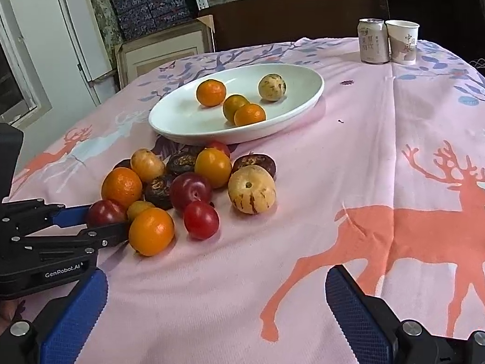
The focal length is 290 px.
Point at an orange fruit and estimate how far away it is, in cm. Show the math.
Location: (152, 228)
Edges: (136, 250), (167, 212)
Apparent size = sqrt((167 - 136)^2 + (250 - 212)^2) = 49 px
Physical size ≈ 4.0 cm
Distance from the camera = focal length * physical size / apparent size = 290 * 4.0 / 49 = 23.7 cm
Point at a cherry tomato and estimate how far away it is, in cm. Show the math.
Location: (201, 218)
Edges: (190, 203), (211, 235)
Apparent size = sqrt((211 - 190)^2 + (235 - 203)^2) = 38 px
Physical size ≈ 3.1 cm
Distance from the camera = focal length * physical size / apparent size = 290 * 3.1 / 38 = 23.7 cm
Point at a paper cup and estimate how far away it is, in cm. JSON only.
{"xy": [402, 31], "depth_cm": 39.4}
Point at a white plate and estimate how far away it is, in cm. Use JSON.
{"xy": [178, 115], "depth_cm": 43.8}
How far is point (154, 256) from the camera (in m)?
0.23
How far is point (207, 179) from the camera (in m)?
0.27
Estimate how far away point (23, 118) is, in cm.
120.8
